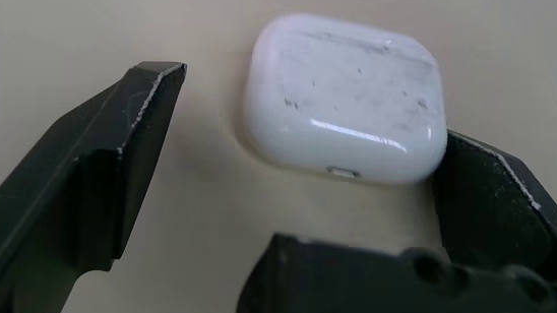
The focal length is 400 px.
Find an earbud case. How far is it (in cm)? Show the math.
Pixel: (344, 95)
Opposite edges: (246, 81), (445, 117)
Size in the image = √((445 - 246)² + (117 - 81)²) = 202 px
Actual size ≈ 4.6 cm
Distance = focal length · actual size / size in the image = 400 · 4.6 / 202 = 9.1 cm
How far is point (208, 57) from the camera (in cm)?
10.4
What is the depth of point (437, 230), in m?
0.10
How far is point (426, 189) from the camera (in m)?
0.10
